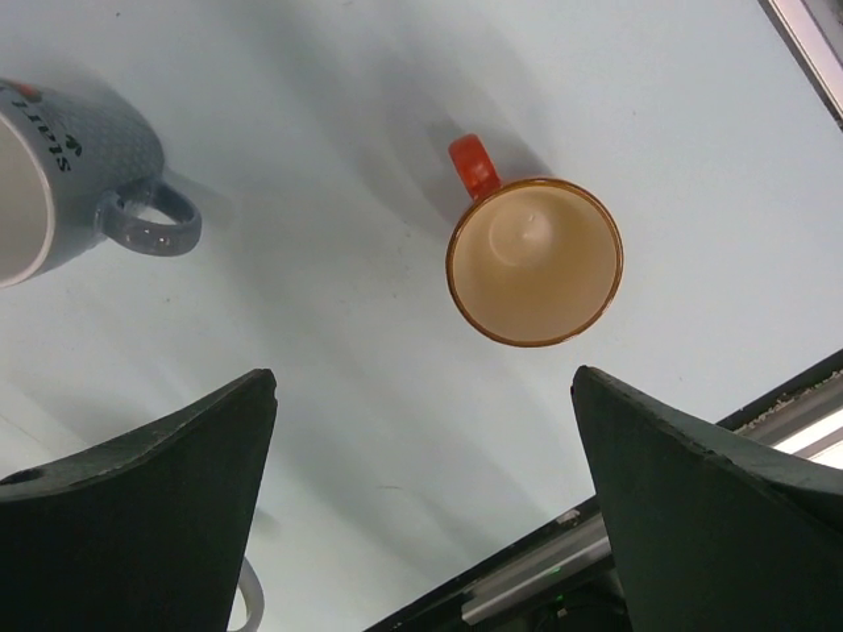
Q1. A caption banner slides in from one edge of the photo. From which edge, bottom or top, must it come to cover the terracotta mug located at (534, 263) before the peach mug handle?
A1. bottom

Q2. From the camera's view, to sweep the terracotta mug away from the gripper, do you sweep to the right?
A2. yes

Q3. If a gradient fades the image to black at its top edge, which of the terracotta mug or the peach mug handle would be dimmed more?
A3. the peach mug handle

